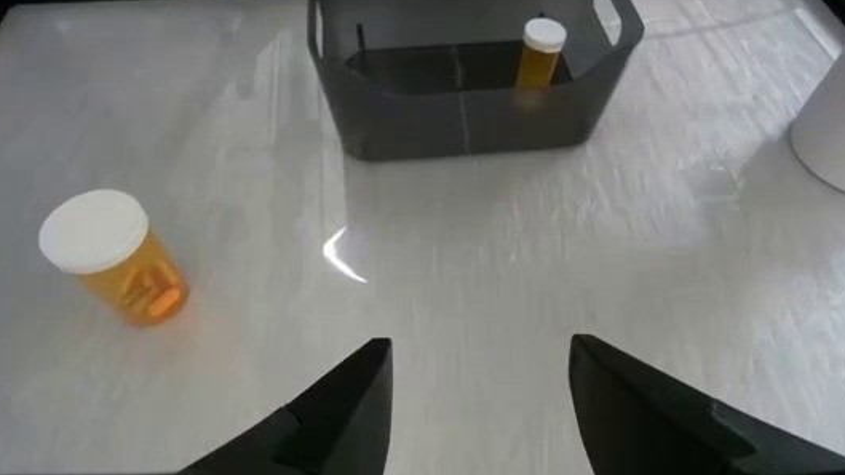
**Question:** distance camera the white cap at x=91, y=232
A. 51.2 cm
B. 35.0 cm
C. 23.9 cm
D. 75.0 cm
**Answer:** C

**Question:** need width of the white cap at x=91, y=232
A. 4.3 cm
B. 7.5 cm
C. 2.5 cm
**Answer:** A

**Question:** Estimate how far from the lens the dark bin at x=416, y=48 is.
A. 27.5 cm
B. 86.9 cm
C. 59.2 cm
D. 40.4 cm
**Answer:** D

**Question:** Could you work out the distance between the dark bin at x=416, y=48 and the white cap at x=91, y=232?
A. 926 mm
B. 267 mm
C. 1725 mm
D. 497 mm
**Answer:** B

